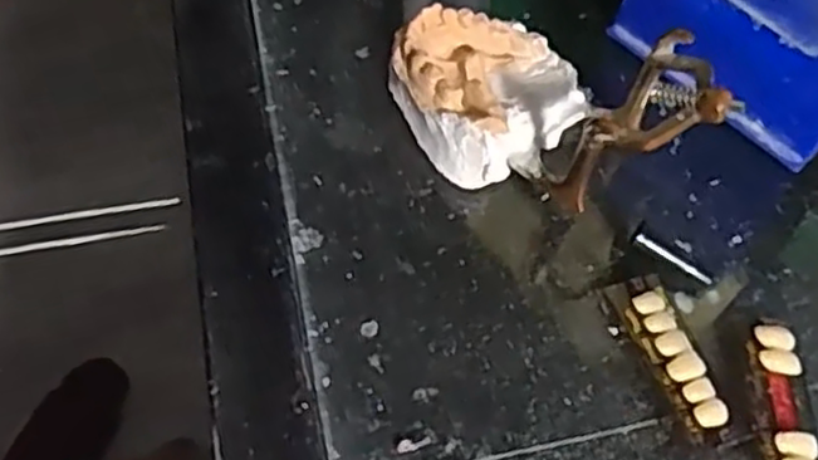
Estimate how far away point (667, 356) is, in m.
0.286
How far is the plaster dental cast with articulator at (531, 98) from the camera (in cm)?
32.9
